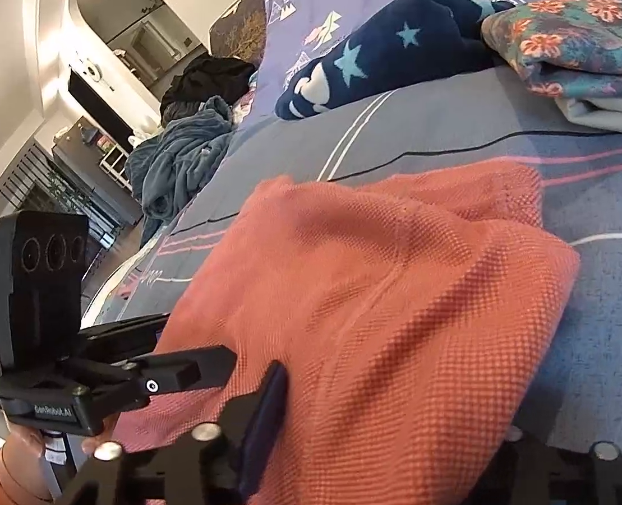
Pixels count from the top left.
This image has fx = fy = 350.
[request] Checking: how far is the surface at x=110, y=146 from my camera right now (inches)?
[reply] Roughly 153.7 in
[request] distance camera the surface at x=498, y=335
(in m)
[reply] Roughly 0.069 m
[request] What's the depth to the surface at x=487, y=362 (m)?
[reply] Roughly 0.065 m
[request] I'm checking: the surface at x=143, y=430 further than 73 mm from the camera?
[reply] Yes
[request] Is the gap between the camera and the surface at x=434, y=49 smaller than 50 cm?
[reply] Yes
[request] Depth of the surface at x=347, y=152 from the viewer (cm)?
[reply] Roughly 25.4 cm
